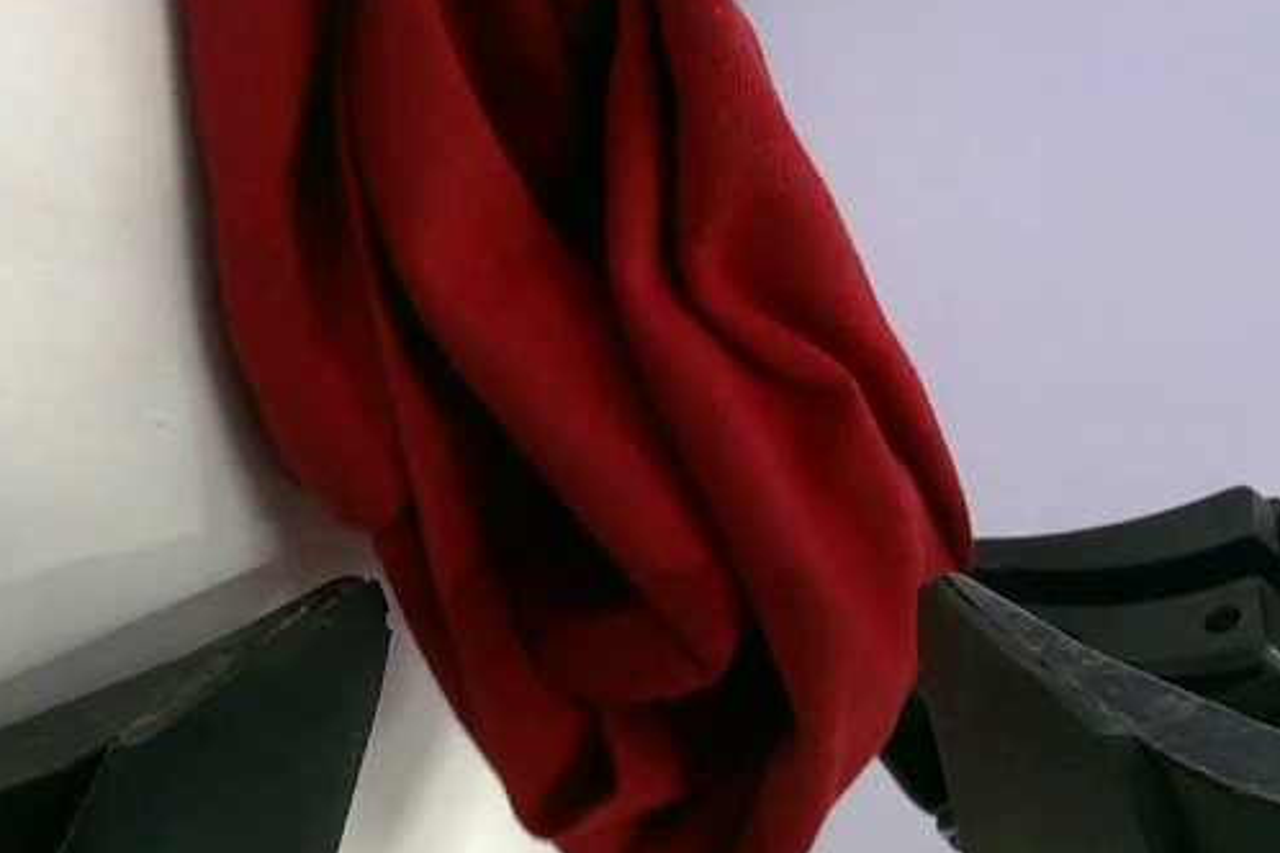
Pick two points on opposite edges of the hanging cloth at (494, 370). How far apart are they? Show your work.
Physical span ≈ 9.0 cm
Edges: (285, 465), (840, 214)
Span in pixels = √((840 − 285)² + (465 − 214)²) = 609 px
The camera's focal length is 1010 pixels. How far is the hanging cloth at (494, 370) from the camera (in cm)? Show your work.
Distance = focal length × physical span ÷ span in pixels = 1010 × 9.0 ÷ 609 = 14.9 cm
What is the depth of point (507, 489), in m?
0.160
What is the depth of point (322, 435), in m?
0.137
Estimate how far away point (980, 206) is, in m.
0.782
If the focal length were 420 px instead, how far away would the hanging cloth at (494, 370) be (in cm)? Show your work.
Distance = focal length × physical span ÷ span in pixels = 420 × 9.0 ÷ 609 = 6.2 cm
